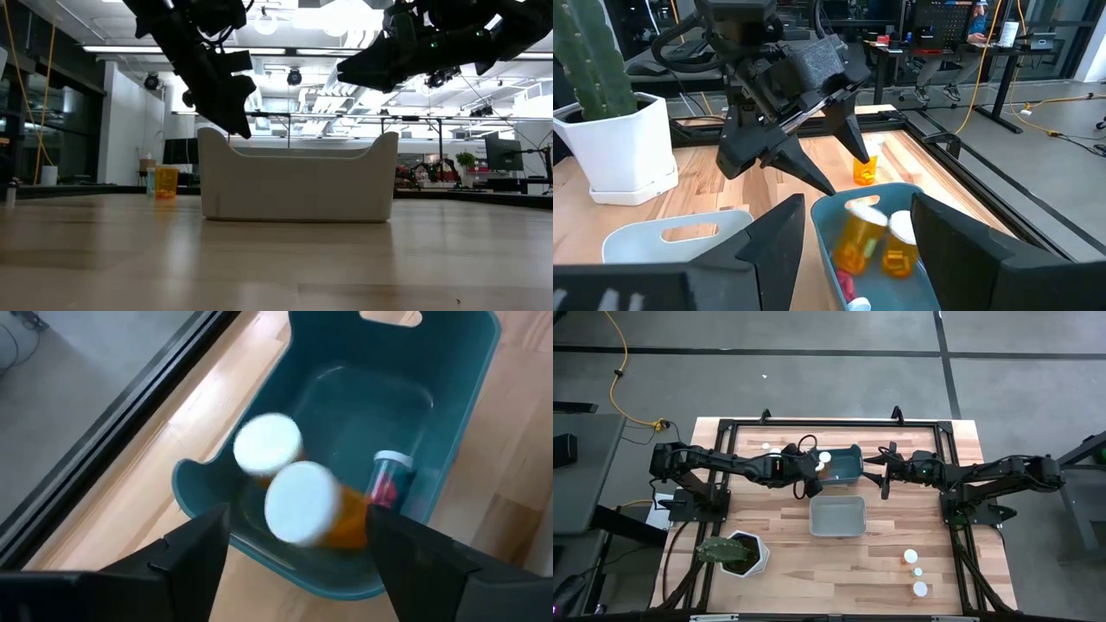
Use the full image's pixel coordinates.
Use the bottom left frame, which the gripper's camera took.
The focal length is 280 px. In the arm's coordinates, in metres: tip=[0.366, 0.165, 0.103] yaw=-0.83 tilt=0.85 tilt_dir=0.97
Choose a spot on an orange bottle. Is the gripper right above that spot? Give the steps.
Orange bottle: pixel (314, 505)
Going straight down, the gripper lands at: (315, 535)
Error right in the image: about 0.001 m
Error up in the image: about 0.014 m
Image right, in the arm's axes = (cos(yaw), sin(yaw)) = (cos(-0.83), sin(-0.83)) = (0.675, -0.738)
Image up, in the arm's axes = (-sin(yaw), cos(yaw)) = (0.738, 0.675)
Move = error right * image right + error up * image up = 0.001 * (0.675, -0.738) + 0.014 * (0.738, 0.675) = (0.011, 0.009) m
New position = tip + move = (0.366, 0.165) + (0.011, 0.009) = (0.377, 0.174) m
Length of the move = sqrt(0.011^2 + 0.009^2) = 0.014 m
Lined up (within 0.02 m)? 0.014 < 0.02, so yes
